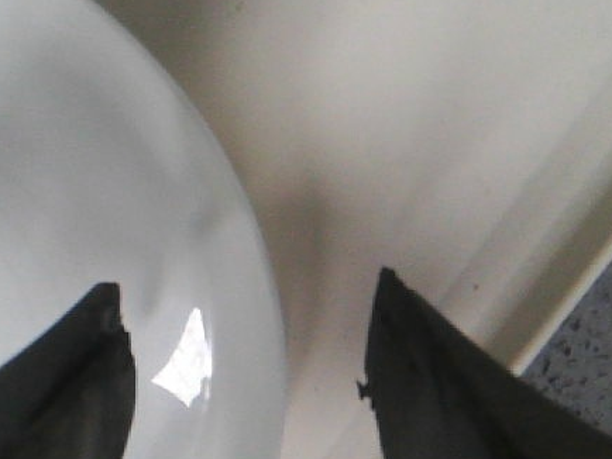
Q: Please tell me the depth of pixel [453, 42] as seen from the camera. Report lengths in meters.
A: 0.147 m
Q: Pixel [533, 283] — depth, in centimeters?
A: 15.8 cm
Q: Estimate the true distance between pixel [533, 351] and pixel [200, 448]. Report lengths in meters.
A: 0.075 m
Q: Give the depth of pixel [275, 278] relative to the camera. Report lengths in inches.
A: 6.1 in
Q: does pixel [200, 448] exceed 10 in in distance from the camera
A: no
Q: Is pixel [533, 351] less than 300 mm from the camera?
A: yes
